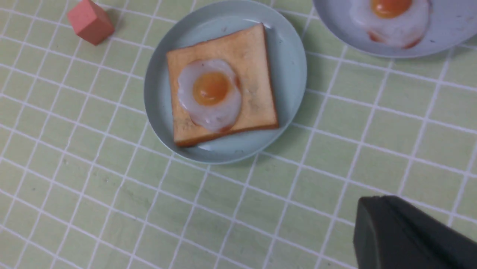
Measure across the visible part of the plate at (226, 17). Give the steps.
Actual span ≈ 18.5 cm
Edges: (144, 90), (306, 73)
Span in pixels = √((306 - 144)² + (90 - 73)²) = 163 px
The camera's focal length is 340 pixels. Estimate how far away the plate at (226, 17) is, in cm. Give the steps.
Depth = focal length × actual span / span in pixels = 340 × 18.5 / 163 = 38.6 cm
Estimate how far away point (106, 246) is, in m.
0.393
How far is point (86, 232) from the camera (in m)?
0.403
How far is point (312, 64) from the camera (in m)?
0.364
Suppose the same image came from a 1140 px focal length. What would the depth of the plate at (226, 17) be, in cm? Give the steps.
Depth = focal length × actual span / span in pixels = 1140 × 18.5 / 163 = 129.4 cm
